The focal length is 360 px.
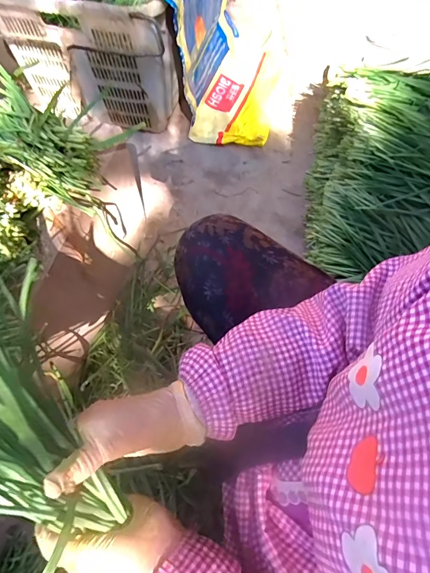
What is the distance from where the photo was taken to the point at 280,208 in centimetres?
97.9

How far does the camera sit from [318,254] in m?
0.839

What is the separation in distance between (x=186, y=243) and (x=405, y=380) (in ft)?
1.015

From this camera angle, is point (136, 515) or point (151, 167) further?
point (151, 167)

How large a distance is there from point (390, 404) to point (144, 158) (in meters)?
1.003

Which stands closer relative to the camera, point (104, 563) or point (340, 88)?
point (104, 563)

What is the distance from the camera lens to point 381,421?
0.721 feet

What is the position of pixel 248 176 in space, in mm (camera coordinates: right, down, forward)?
(100, -326, 1029)

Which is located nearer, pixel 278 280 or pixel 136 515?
pixel 136 515

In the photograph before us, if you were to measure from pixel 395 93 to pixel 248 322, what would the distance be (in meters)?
0.794

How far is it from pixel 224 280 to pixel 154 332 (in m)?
0.394

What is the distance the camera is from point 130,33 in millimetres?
786

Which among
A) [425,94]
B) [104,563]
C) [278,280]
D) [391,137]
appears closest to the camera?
[104,563]

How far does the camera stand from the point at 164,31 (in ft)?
2.774

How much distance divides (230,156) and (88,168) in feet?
1.882

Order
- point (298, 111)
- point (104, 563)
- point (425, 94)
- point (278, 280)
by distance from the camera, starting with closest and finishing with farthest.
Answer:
point (104, 563)
point (278, 280)
point (425, 94)
point (298, 111)

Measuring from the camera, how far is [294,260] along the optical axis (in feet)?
1.519

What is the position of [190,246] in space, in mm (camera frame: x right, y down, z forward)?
(-30, -52, 447)

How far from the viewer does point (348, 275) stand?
2.570 feet

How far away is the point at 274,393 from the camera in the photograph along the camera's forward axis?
1.143 ft

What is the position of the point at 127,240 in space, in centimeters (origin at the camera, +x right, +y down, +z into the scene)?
(-20.2, -10.9, 84.1)

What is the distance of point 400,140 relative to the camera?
0.723 m

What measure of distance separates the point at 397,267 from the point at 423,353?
0.195 meters
